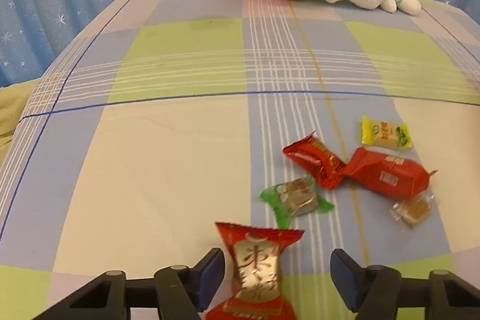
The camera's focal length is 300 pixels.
For a two-finger grasp, how wide is the large red packet at (392, 176)?
Answer:
About 1.1 in.
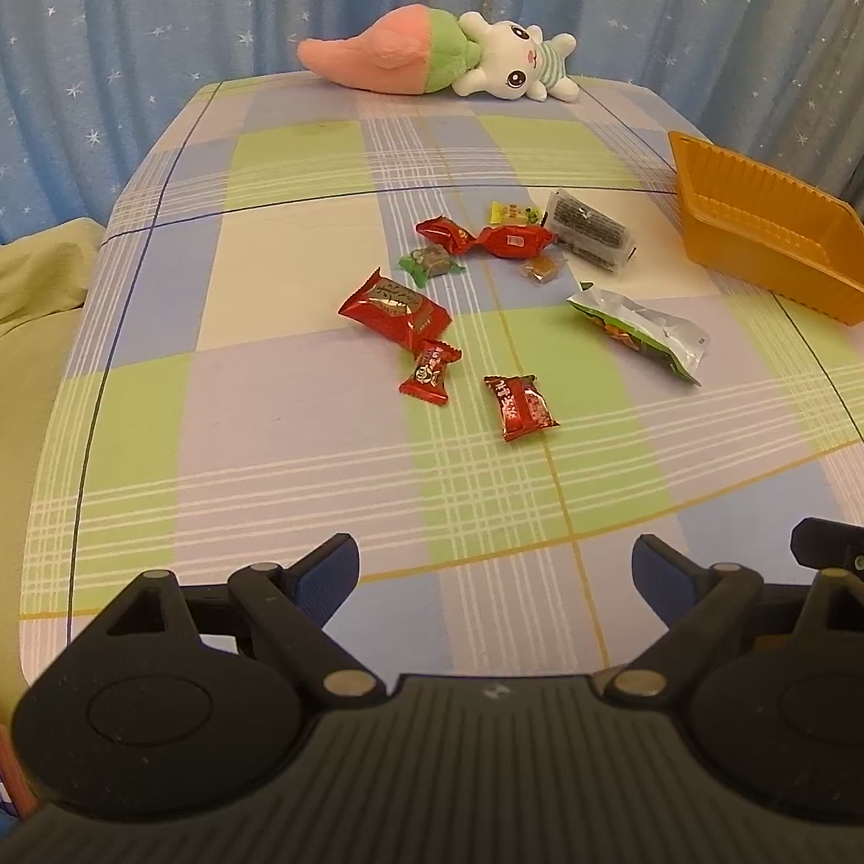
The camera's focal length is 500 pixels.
For a two-finger grasp, how wide is the small red candy at (399, 313)?
Answer:
About 1.4 in.
